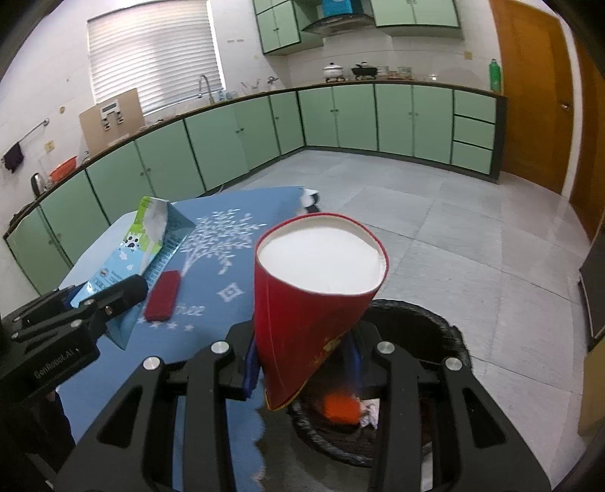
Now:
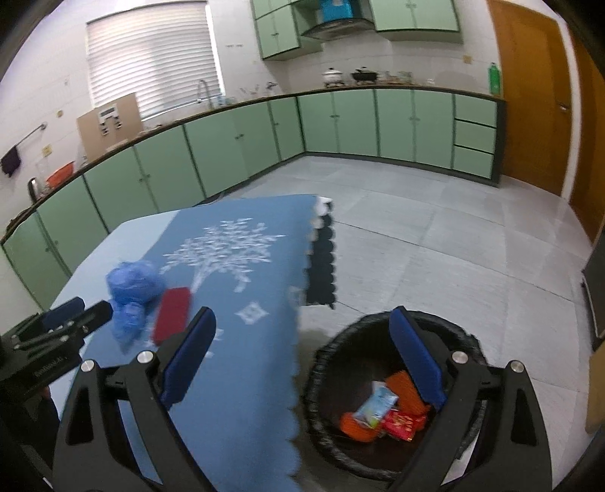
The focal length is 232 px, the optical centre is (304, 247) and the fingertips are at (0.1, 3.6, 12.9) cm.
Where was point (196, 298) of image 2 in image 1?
[184, 280]
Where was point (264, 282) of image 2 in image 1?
[244, 266]
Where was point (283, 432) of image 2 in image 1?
[251, 402]
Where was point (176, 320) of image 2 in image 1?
[166, 299]
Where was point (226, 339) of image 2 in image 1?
[206, 314]
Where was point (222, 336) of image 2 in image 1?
[203, 312]
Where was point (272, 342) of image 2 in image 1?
[244, 317]
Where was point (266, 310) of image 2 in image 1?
[243, 290]
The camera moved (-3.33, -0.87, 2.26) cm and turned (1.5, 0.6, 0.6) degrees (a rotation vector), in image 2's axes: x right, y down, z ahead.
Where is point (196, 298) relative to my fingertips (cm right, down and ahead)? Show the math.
Match in image 1: (184, 280)
Lens distortion: too large to triangulate
Depth by eye ≈ 26.0 cm
Right of the camera ≈ -13.3 cm
Down from the camera ≈ 6.3 cm
Offset = (right, down, depth) − fingertips = (-13.3, 6.3, 26.0) − (0.1, 3.6, 12.9) = (-13.4, 2.7, 13.1) cm
Would closing now pinch that exact spot? no
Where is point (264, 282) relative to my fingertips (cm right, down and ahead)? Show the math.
Match in image 1: (244, 266)
Lens distortion: small
With the camera's turn undone = (244, 266) rotated by (-1.5, -0.6, -0.6) degrees = (241, 273)
Disparity in x = 241 − 264 = -23 px
Pixels from centre = 241 − 304 = -63 px
Depth = (focal length × move right − pixels from centre × move ahead) / disparity = (232 × (-3.33) − (-63) × 2.26) / (-23) = (-772.56 − (-142.38)) / (-23) = -630.18 / (-23) = 27.4 cm
Right of the camera = (x − centre x) × depth / focal length = (264 − 304) × 27.4 / 232 = -4.7 cm
Down from the camera = (y − centre y) × depth / focal length = (282 − 247) × 27.4 / 232 = 4.1 cm
Offset = (right, down, depth) − fingertips = (-4.7, 4.1, 27.4) − (0.1, 3.6, 12.9) = (-4.8, 0.5, 14.5) cm
Would closing now pinch that exact spot? no
